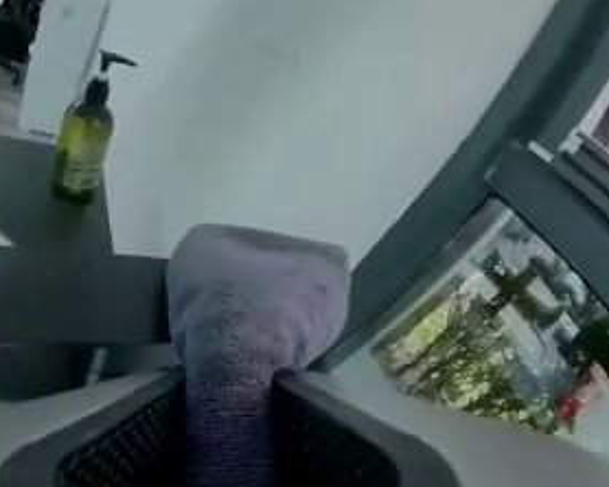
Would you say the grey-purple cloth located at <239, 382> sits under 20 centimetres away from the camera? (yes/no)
Yes
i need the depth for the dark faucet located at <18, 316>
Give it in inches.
3.1 inches
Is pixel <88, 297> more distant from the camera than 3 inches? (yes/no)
Yes
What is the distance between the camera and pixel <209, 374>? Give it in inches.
3.9 inches
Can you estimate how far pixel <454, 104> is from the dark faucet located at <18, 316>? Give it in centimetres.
42.3 centimetres
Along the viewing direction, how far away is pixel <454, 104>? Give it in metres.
0.357 metres
